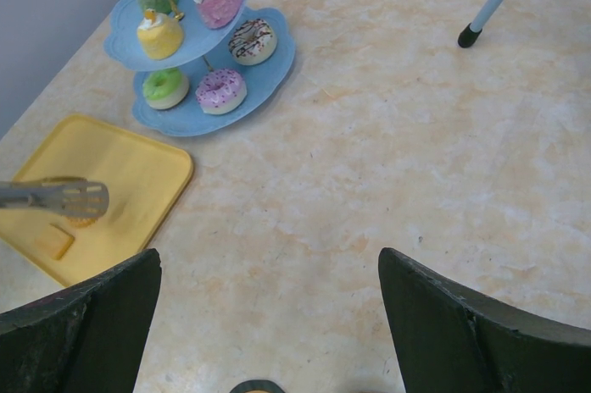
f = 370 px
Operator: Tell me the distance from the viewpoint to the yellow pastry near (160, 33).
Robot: 16.9 inches
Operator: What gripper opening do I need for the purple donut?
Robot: 2.6 inches
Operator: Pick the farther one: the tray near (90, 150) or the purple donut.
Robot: the tray
